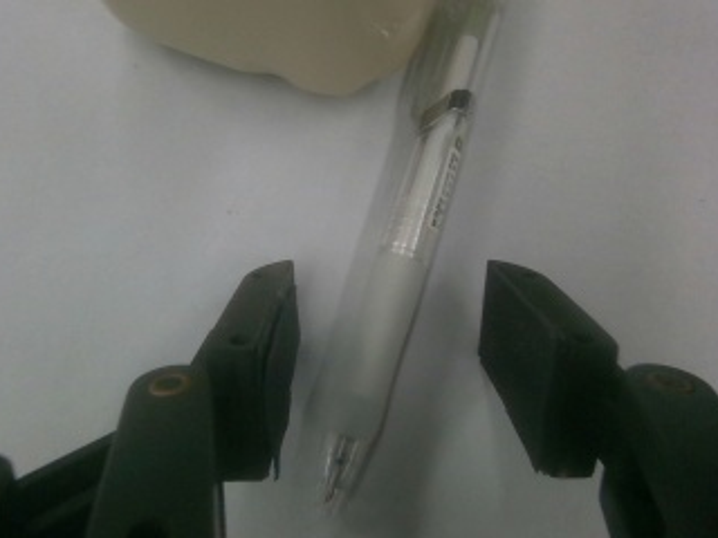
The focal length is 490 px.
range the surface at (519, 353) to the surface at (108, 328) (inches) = 3.5
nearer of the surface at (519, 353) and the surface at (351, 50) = surface at (519, 353)
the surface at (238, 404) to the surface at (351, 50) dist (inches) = 2.9
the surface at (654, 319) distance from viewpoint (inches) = 4.5
